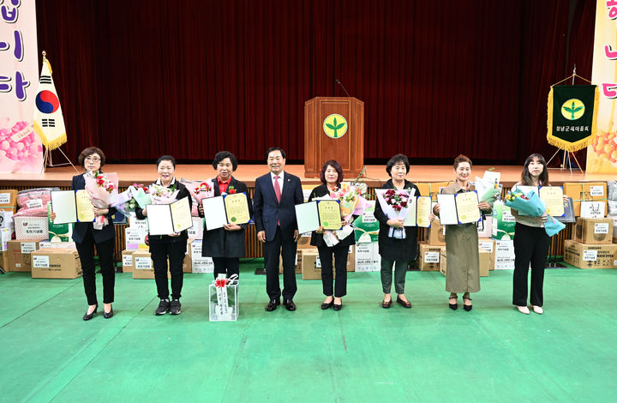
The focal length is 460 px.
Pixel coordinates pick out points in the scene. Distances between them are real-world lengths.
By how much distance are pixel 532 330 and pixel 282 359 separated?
74.1 inches

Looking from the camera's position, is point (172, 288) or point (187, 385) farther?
point (172, 288)

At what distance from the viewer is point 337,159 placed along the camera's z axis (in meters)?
5.37

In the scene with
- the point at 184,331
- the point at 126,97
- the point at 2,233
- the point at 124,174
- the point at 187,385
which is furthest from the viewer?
the point at 126,97

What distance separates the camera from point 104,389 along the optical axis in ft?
8.54

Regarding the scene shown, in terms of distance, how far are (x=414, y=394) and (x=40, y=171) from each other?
6205mm

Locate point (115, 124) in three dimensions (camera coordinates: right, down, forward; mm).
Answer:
(-4086, -1622, 9789)

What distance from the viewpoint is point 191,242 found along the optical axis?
5.01 metres

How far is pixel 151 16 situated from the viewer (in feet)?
31.0

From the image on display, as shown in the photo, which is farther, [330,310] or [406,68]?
[406,68]

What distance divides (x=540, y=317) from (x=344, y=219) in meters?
1.74

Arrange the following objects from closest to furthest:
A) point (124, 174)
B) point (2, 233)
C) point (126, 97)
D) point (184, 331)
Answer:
point (184, 331) → point (2, 233) → point (124, 174) → point (126, 97)

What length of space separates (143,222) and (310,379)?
10.1 feet

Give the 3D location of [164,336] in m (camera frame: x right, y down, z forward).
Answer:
(-1.03, 0.97, 3.34)

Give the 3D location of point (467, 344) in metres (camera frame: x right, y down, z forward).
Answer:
(1.09, 0.98, 3.19)

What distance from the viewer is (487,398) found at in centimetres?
251

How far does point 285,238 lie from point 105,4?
26.5 ft

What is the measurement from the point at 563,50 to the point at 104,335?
8793 mm

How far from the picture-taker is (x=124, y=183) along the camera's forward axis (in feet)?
18.2

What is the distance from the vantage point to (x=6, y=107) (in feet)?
21.1

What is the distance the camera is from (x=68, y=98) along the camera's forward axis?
8500 mm

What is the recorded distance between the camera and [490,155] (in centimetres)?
1021

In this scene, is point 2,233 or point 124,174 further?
point 124,174
